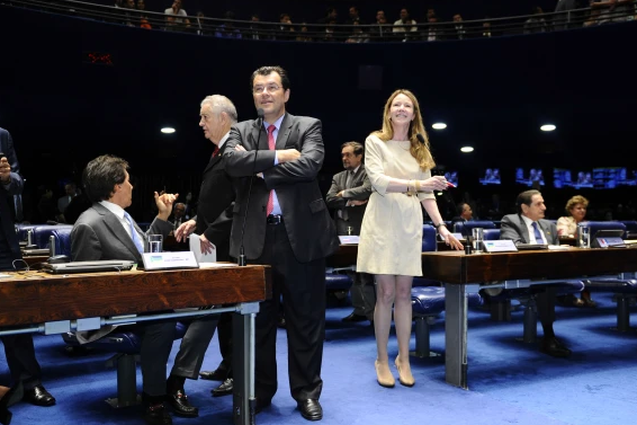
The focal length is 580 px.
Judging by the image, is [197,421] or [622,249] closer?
[197,421]

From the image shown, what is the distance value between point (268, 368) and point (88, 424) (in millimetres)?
817

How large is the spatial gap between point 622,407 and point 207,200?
2248 mm

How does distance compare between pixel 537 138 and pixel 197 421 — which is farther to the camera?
pixel 537 138

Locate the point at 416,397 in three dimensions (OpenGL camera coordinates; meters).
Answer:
(0.49, -0.92, -2.87)

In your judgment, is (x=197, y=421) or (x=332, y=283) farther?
(x=332, y=283)

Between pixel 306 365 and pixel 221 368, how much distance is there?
2.84 ft

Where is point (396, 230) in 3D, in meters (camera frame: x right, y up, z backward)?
(0.41, -0.09, -2.99)

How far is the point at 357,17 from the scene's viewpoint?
1186 cm

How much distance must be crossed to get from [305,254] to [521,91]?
342 inches

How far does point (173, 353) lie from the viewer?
159 inches

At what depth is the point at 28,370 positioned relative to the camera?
2785mm

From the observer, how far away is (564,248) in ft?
11.0

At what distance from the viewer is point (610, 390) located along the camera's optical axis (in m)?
2.98

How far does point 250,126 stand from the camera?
273 cm

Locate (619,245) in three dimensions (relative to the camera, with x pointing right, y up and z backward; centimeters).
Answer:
(189, -21, -359)

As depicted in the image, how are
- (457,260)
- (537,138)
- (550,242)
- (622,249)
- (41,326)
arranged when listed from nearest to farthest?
1. (41,326)
2. (457,260)
3. (622,249)
4. (550,242)
5. (537,138)

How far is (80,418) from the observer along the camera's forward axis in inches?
104

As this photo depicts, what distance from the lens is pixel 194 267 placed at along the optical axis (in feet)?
7.10

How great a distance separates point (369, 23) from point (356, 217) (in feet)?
32.0

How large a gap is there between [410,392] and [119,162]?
5.93 feet

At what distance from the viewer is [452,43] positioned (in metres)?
10.4

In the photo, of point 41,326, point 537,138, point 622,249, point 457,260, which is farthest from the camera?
point 537,138
